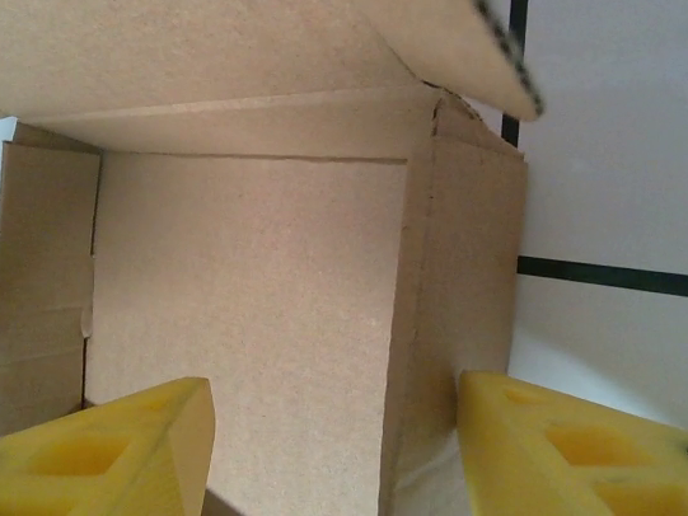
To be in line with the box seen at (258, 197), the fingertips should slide 0.023 m left.
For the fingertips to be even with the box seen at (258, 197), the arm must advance 0.081 m.
